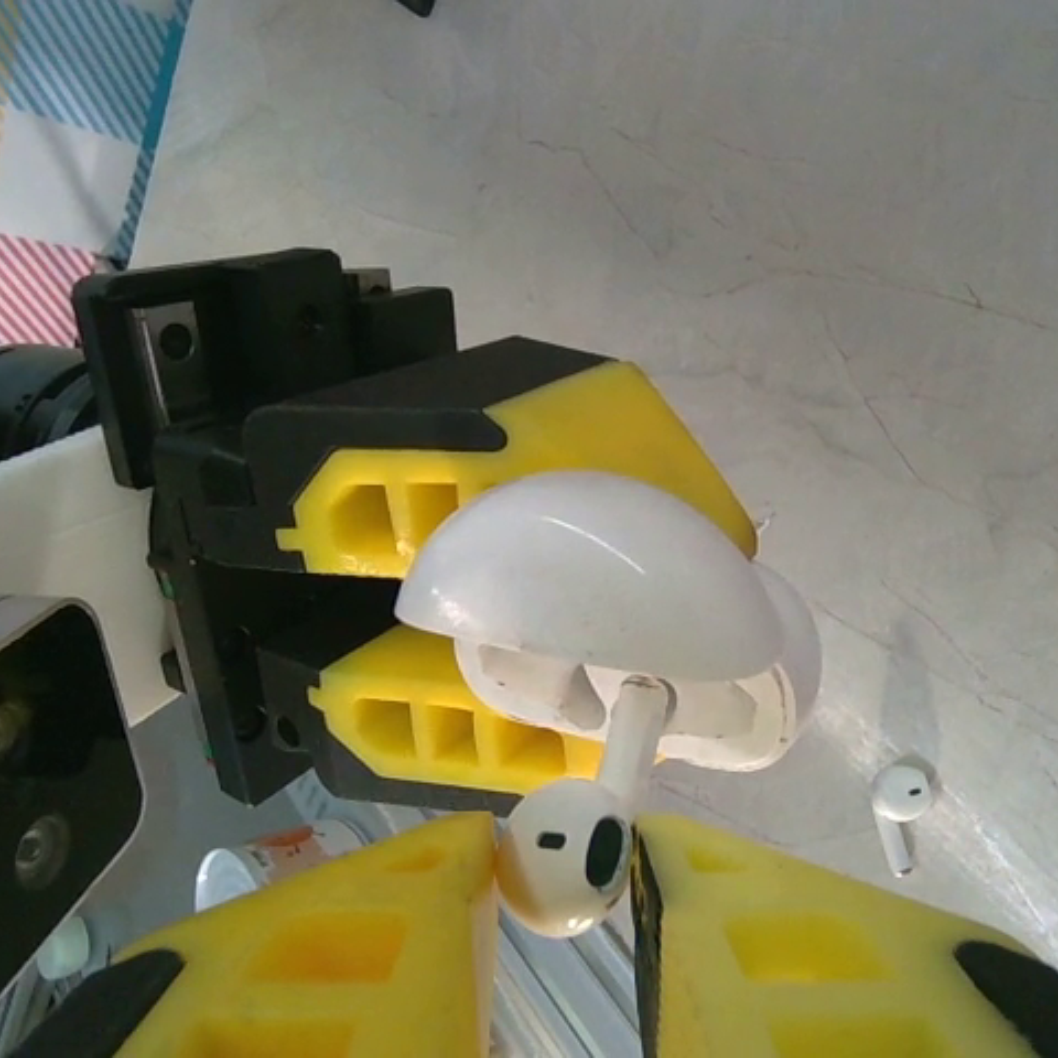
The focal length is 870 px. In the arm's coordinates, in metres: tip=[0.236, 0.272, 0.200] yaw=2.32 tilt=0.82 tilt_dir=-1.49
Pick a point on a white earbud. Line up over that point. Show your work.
White earbud: pixel (904, 794)
Going straight down, the gripper lands at: (563, 858)
Gap right in the picture ≈ -0.027 m (as if seen from straight overhead; perspective puts the point's pixel right of the landing spot)
Gap up in the picture ≈ -0.041 m (as if seen from straight overhead; perspective puts the point's pixel above the landing spot)
Picture right, in the arm's axes = (cos(yaw), sin(yaw)) = (cos(2.32), sin(2.32)) = (-0.681, 0.732)
Picture up, in the arm's axes = (-sin(yaw), cos(yaw)) = (-0.732, -0.681)
Move = gap right × picture right + gap up × picture up = -0.027 × (-0.681, 0.732) + (-0.041) × (-0.732, -0.681) = (0.048, 0.008) m
New position = tip + move = (0.236, 0.272) + (0.048, 0.008) = (0.284, 0.280) m
Distance to move = √(0.048² + 0.008²) = 0.049 m
Lined up before the move (within 0.02 m)? 0.049 ≥ 0.02, so no
